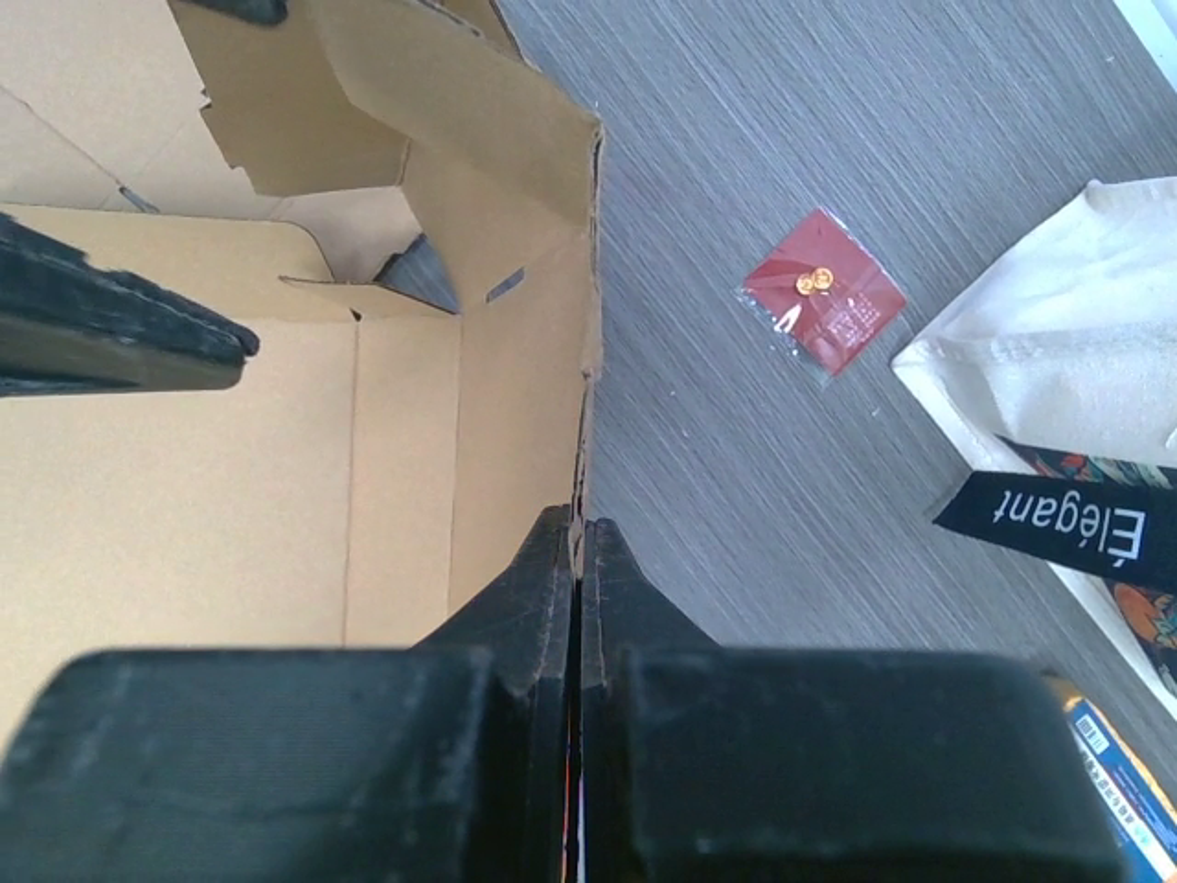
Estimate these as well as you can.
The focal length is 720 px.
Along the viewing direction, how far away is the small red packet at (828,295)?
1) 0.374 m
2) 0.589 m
1
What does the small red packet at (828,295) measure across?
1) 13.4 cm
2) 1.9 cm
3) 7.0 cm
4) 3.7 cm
3
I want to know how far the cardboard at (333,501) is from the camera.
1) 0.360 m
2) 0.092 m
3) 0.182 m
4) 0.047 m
1
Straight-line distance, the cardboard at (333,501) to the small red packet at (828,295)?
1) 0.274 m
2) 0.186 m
1
